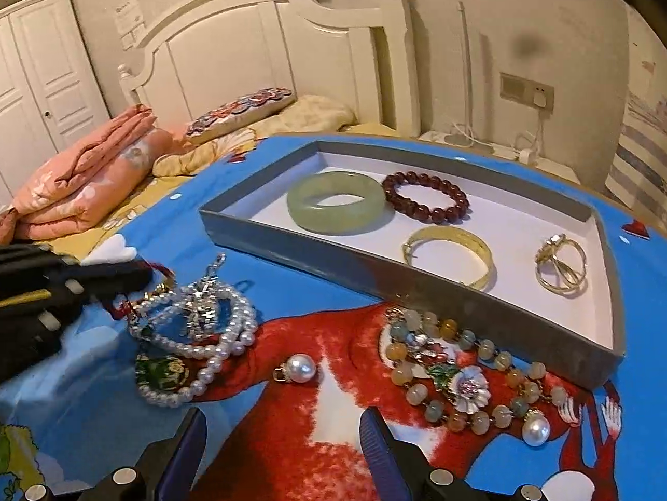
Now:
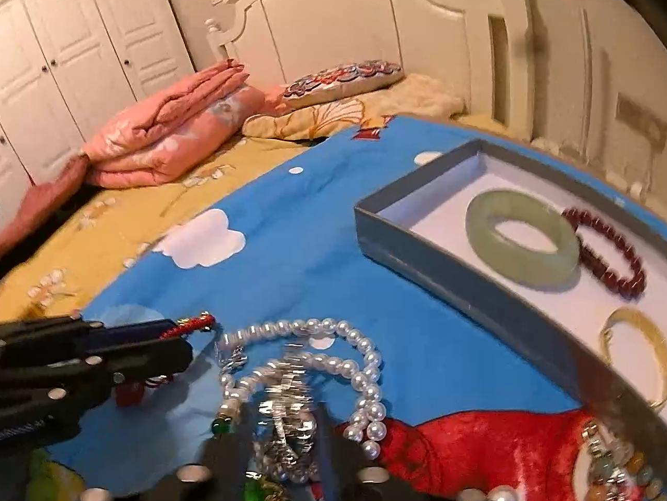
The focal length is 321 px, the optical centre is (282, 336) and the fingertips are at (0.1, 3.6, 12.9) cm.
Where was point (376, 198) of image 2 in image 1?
[219, 200]
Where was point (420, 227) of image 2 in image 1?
[258, 215]
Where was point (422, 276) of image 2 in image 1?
[255, 248]
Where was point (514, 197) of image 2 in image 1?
[335, 176]
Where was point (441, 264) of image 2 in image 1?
[264, 235]
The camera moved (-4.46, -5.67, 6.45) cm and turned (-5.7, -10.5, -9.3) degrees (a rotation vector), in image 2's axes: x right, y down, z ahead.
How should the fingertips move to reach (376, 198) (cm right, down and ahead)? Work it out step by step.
In image 1: (219, 200)
Lens distortion: too large to triangulate
Estimated depth ≈ 16.8 cm
Right of the camera ≈ 5.4 cm
Down from the camera ≈ -8.0 cm
From the fingertips = (right, down, depth) − fingertips = (5.4, -8.0, 16.8) − (0.1, 3.6, 12.9) = (5.3, -11.6, 3.9) cm
Between the fingers? no
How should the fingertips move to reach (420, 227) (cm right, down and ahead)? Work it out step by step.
In image 1: (258, 215)
Lens distortion: too large to triangulate
Estimated depth ≈ 18.5 cm
Right of the camera ≈ 8.9 cm
Down from the camera ≈ -7.0 cm
From the fingertips = (right, down, depth) − fingertips = (8.9, -7.0, 18.5) − (0.1, 3.6, 12.9) = (8.8, -10.6, 5.6) cm
Between the fingers? no
